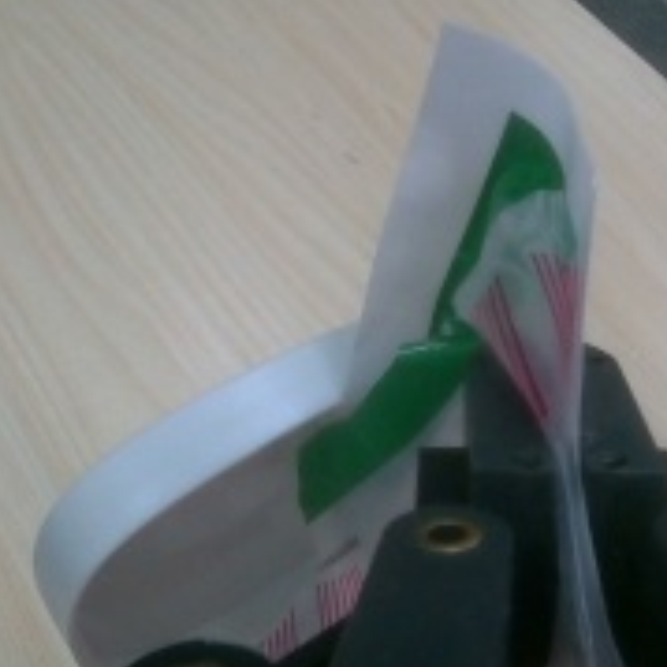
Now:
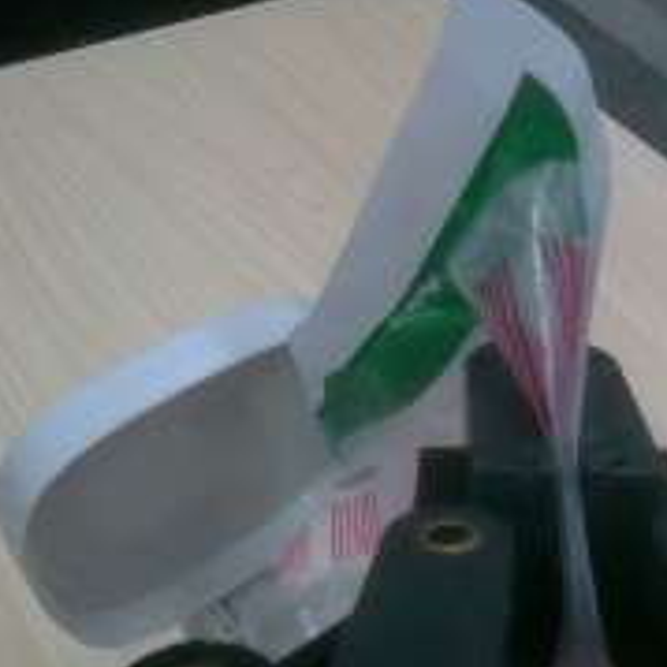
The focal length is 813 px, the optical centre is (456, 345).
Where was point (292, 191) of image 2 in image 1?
[322, 138]
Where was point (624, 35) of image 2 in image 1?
out of view
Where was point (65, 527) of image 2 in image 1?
[117, 588]
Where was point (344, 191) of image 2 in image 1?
[378, 142]
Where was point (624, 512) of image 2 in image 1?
on the gripper
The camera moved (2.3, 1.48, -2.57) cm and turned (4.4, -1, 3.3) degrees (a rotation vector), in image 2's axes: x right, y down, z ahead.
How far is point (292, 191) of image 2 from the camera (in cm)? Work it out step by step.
Match in image 1: (322, 138)
Lens distortion: small
With the camera's turn undone = (322, 138) rotated by (-4.4, 1, -3.3) degrees = (329, 211)
Shift in x = 329 − 292 = 37 px
Pixels from centre = 329 − 456 = -127 px
Depth = (focal length × move right − pixels from centre × move ahead) ÷ shift = (813 × 2.3 − (-127) × (-2.57)) ÷ 37 = (1869.9 − 326.39) ÷ 37 = 1543.51 ÷ 37 = 41.7 cm
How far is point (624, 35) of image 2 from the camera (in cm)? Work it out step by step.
Match in image 1: out of view, so can't triangulate
Estimated depth ≈ 170.8 cm
